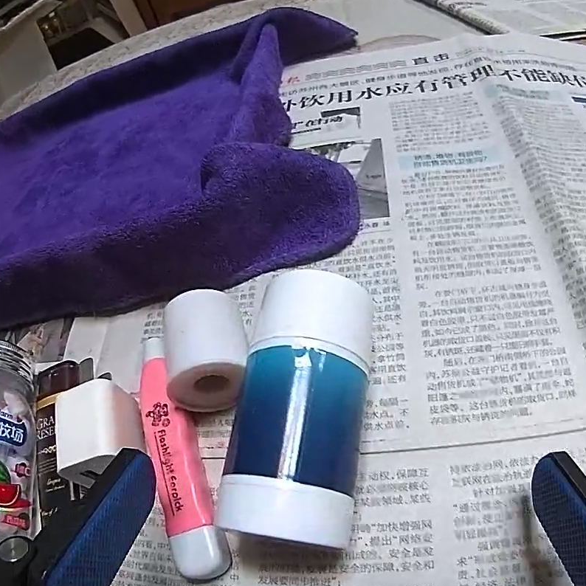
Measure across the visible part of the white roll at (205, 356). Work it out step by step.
Physical size ≈ 4.1 cm
Endpoints: (205, 289), (205, 411)
Size in the image = 411 - 289 = 122 px
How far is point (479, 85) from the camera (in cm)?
22.9
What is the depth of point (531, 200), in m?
0.179
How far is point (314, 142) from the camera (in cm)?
22.6
